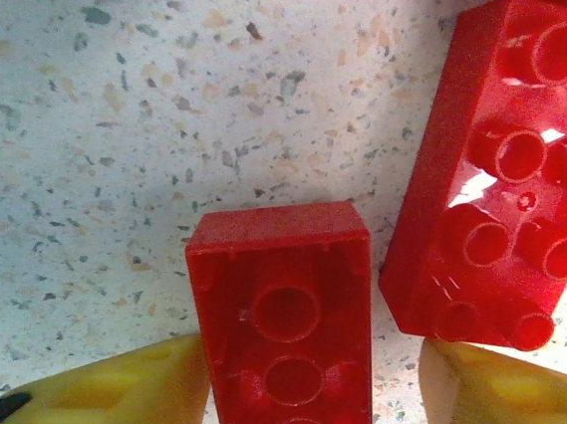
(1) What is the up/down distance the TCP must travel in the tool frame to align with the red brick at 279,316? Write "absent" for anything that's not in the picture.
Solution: Up: 2.4 cm.
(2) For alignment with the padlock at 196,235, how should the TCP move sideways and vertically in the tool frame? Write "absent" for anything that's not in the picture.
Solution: absent
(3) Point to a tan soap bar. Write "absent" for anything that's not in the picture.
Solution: absent
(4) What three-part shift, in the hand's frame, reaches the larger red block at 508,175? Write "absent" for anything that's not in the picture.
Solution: Right: 3.4 cm, up: 4.8 cm and back: 0.4 cm.
